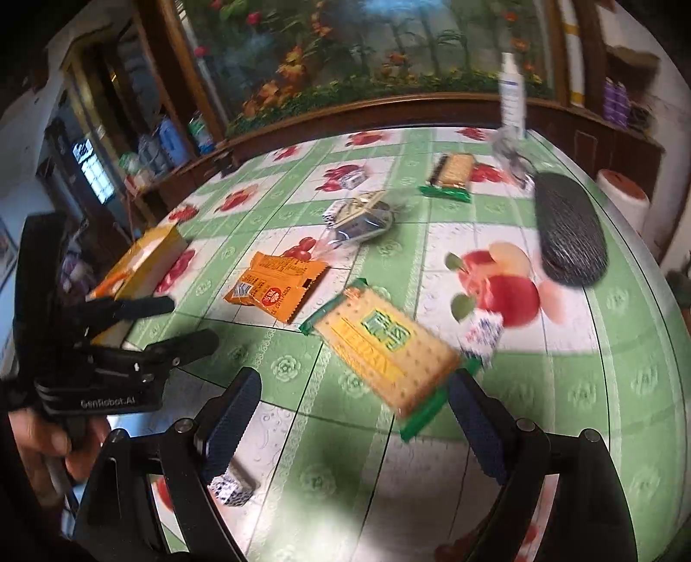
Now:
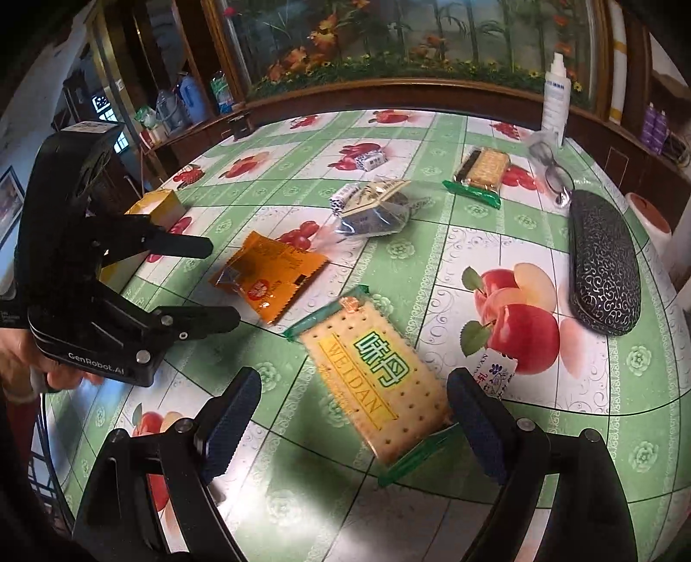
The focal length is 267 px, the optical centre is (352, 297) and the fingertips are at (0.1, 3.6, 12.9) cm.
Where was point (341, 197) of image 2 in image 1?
[332, 212]
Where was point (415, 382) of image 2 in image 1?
[417, 342]
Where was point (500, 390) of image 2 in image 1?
[491, 340]
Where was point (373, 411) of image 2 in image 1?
[386, 371]
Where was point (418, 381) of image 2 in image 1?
[419, 342]
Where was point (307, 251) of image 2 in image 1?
[309, 260]
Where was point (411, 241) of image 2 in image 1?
[397, 240]
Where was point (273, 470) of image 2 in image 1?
[304, 447]
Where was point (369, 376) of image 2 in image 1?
[378, 344]
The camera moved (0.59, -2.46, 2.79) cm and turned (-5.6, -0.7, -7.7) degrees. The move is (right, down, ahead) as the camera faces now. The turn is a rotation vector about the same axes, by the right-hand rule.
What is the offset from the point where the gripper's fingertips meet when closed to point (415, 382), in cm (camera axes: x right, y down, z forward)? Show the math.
Same point in image 1: (417, 342)
Lens distortion: small
With the camera's turn undone = (417, 342) rotated by (5.6, 0.7, 7.7) degrees = (415, 324)
Disparity in y = 324 - 382 = -58 px
Pixels from centre = 324 - 297 = 27 px
Depth = (focal length * move down - pixels from centre * move ahead) / disparity = (267 * (-2.46) - 27 * 2.79) / (-58) = (-656.82 - 75.33) / (-58) = -732.15 / (-58) = 12.6 cm
Right of the camera ≈ 3.2 cm
Down from the camera ≈ 4.2 cm
From the fingertips = (right, down, depth) - fingertips = (3.2, 4.2, 12.6) - (0.1, 3.6, 12.9) = (3.1, 0.6, -0.3) cm
Would the fingertips close on that exact spot? maybe
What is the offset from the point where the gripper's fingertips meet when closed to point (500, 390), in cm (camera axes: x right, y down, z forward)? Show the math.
Same point in image 1: (491, 340)
Lens distortion: too large to triangulate
Estimated depth ≈ 11.3 cm
Right of the camera ≈ 7.4 cm
Down from the camera ≈ 4.7 cm
From the fingertips = (right, down, depth) - fingertips = (7.4, 4.7, 11.3) - (0.1, 3.6, 12.9) = (7.3, 1.1, -1.6) cm
Would the fingertips close on that exact spot? no
